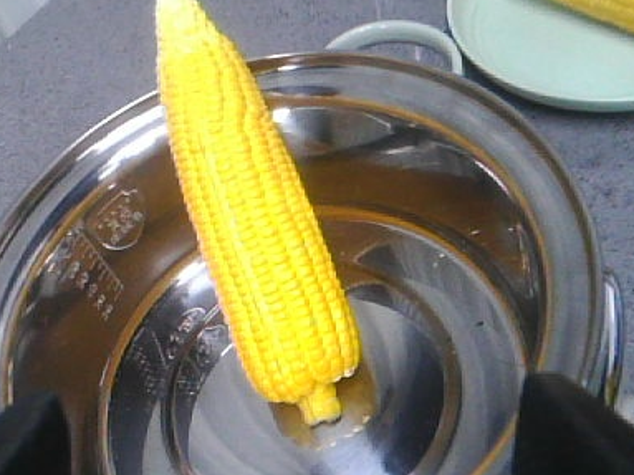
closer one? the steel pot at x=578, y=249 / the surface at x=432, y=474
The steel pot at x=578, y=249

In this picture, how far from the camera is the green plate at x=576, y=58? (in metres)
0.507 m

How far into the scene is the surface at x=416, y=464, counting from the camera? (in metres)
0.352 m

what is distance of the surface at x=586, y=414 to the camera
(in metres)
0.101 m

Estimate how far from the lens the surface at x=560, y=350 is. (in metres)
0.252 m

